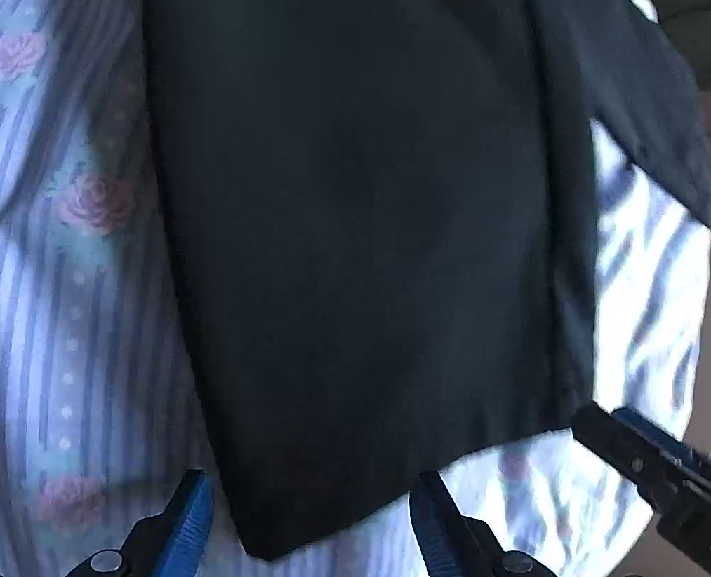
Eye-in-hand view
Input: Seen from the camera, which is farther off, the spot at (426, 14) or the spot at (122, 522)?
A: the spot at (426, 14) B: the spot at (122, 522)
Output: A
Input: Depth reading at the spot at (202, 292)?
A: 4 inches B: 2 inches C: 1 inch
Output: A
Input: What's farther from the viewpoint: the spot at (140, 433) or the spot at (488, 60)?
A: the spot at (140, 433) B: the spot at (488, 60)
Output: B
Input: is the camera less than 2 inches away from the spot at (141, 125)
A: Yes B: No
Output: B
Input: Is the spot at (28, 313) less than 7 inches away from where the picture was taken?
A: No B: Yes
Output: B
